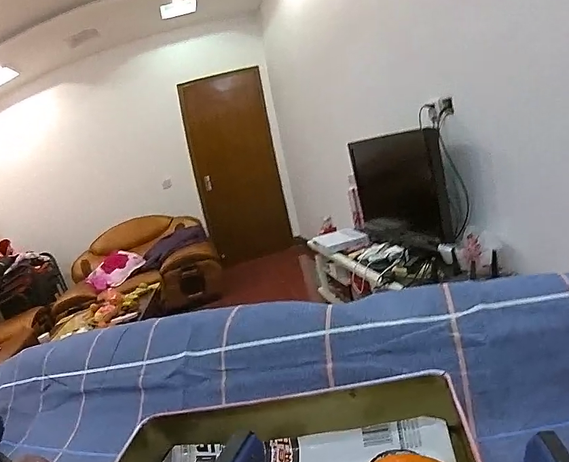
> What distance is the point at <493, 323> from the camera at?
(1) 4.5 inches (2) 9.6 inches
2
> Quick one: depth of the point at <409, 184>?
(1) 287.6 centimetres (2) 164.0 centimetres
2
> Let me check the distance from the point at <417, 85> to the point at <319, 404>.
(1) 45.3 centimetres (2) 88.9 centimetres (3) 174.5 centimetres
3
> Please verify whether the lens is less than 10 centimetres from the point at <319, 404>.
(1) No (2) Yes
1
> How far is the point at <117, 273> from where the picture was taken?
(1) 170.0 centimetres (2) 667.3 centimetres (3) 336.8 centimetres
3
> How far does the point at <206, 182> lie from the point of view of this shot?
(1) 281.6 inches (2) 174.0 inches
2
